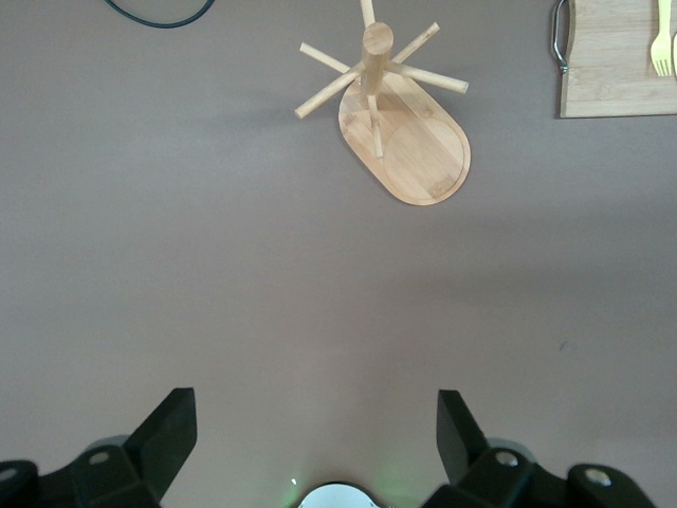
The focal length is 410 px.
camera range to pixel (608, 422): 69.1cm
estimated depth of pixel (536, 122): 60.1cm
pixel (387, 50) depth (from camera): 32.4cm
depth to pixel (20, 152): 63.0cm
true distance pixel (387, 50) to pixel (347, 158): 29.6cm
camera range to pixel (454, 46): 58.4cm
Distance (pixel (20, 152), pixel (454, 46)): 67.6cm
